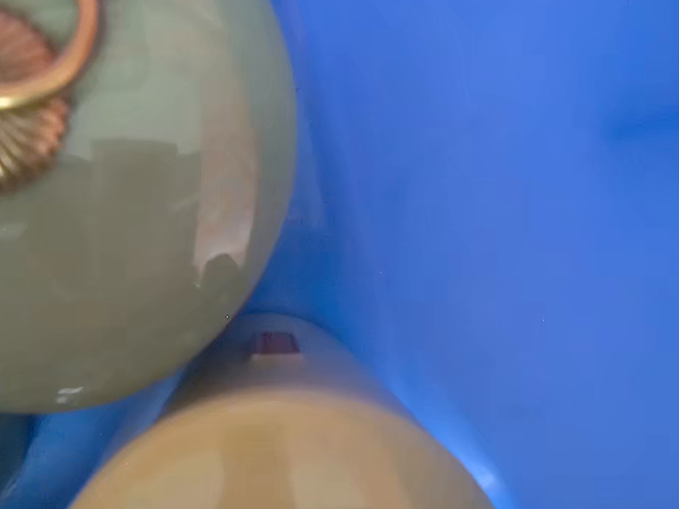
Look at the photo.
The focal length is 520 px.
- Estimate how far from the lens the spot at (146, 11) is. Answer in a sentence.
- The spot at (146, 11) appears at a camera distance of 2.8 inches.
- How far is the spot at (119, 54) away from the spot at (200, 38)? Reply in plain English.
- Straight-line distance, the spot at (119, 54) to the spot at (200, 38): 0.5 inches.
- How far is the spot at (200, 38) from where the picture was taken? Answer in a sentence.
- The z-distance from the camera to the spot at (200, 38) is 2.9 inches.
- Please estimate how far the spot at (153, 104) lies from the spot at (146, 11). Answer in a sentence.
- Measured point to point, the spot at (153, 104) and the spot at (146, 11) are 0.5 inches apart.
